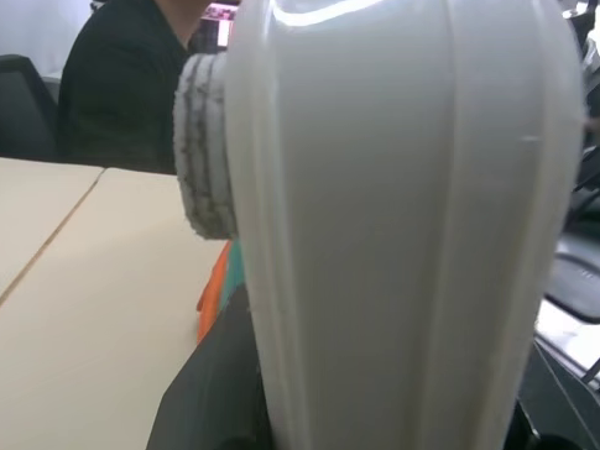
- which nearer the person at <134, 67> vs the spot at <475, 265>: spot at <475, 265>
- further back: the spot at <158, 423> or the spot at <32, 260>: spot at <32, 260>
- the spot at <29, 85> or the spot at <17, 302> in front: spot at <17, 302>
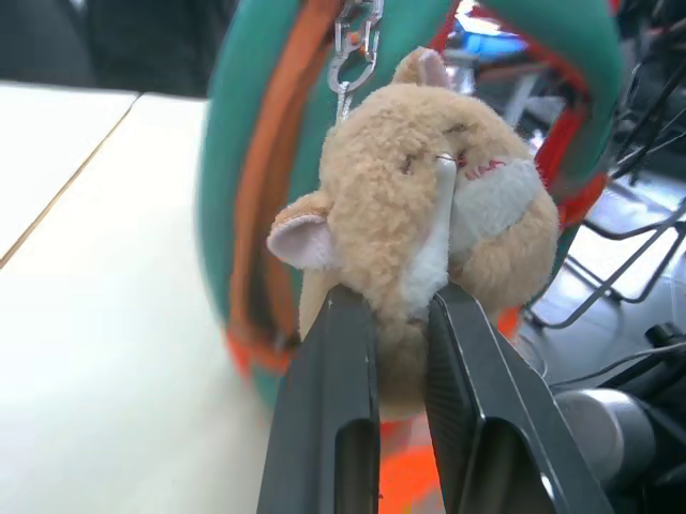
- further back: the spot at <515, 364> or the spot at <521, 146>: spot at <521, 146>
